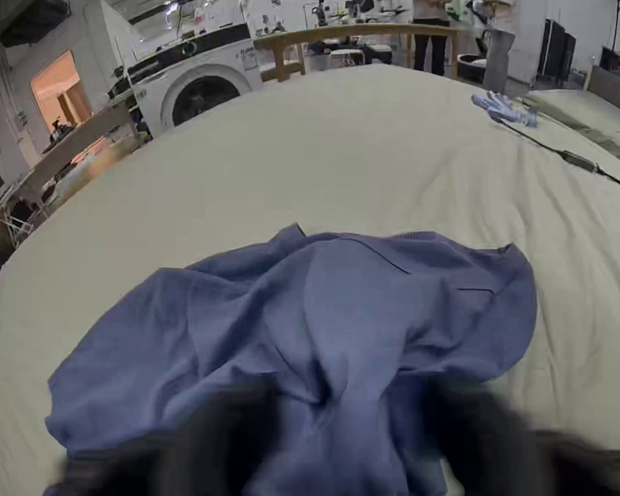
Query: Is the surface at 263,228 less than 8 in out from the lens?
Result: No
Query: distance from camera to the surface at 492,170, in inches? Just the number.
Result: 10.6
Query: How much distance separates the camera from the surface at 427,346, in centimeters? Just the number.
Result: 13.5
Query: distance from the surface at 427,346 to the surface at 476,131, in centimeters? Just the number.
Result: 40.0
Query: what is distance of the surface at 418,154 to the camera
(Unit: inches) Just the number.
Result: 12.4
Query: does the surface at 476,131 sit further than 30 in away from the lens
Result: No
